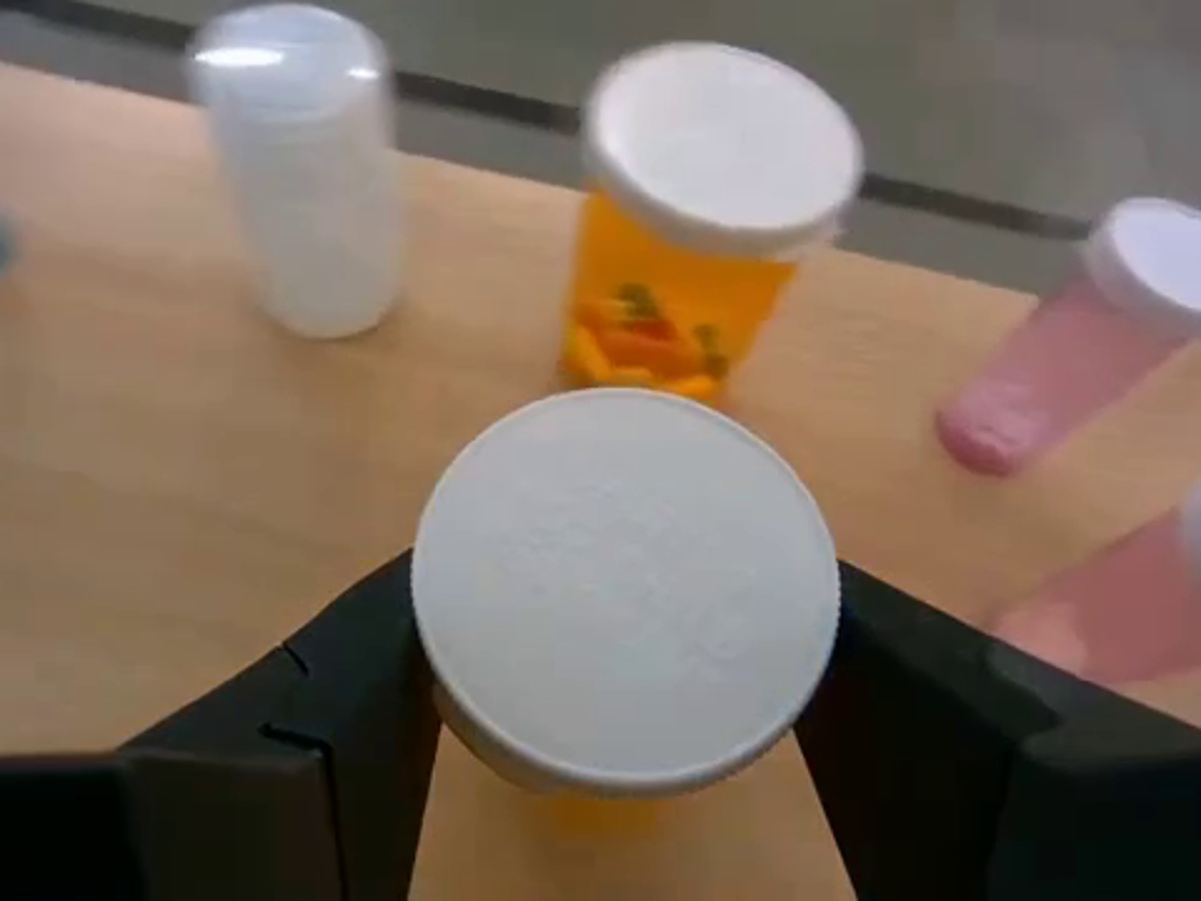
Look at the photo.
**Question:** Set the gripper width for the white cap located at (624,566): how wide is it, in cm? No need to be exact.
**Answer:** roughly 4 cm

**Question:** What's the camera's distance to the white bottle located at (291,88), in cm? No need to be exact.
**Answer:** 13 cm or so.

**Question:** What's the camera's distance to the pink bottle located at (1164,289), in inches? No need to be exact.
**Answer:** 5 in or so.

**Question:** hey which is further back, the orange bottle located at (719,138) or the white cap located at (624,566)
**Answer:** The orange bottle is farther.

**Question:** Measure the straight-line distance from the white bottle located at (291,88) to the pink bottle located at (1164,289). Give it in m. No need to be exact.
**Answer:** Around 0.15 m, point to point.

